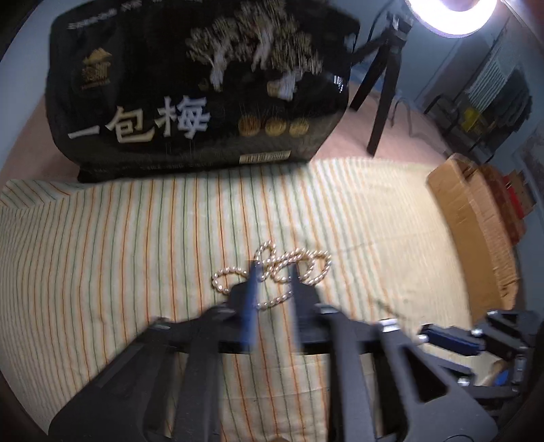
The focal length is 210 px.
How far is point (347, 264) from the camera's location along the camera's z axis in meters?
0.16

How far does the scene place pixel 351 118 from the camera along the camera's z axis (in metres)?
0.30

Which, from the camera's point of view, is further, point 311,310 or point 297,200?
point 297,200

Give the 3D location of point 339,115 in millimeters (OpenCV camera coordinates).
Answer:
(57, -84, 157)

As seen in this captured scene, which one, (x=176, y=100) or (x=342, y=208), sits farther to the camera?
(x=342, y=208)

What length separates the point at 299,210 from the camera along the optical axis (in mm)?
176

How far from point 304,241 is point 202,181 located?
3.75 inches

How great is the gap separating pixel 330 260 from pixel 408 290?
95mm

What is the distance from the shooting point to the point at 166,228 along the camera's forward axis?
0.448 ft

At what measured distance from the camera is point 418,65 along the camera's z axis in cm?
116.0

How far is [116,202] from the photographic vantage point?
0.427ft

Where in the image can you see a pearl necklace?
(275, 272)

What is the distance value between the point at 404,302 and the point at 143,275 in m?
0.22

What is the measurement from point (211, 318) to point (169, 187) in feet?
0.38

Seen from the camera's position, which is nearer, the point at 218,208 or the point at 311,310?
the point at 311,310

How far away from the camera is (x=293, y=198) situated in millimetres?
180

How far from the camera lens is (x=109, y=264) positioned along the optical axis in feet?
0.36

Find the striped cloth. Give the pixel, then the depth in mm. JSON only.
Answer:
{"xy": [102, 255], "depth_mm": 111}

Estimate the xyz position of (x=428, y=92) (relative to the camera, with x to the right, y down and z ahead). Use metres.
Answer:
(1.569, -1.224, 1.392)

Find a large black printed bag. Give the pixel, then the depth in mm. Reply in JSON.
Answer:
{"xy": [204, 92], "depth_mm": 118}
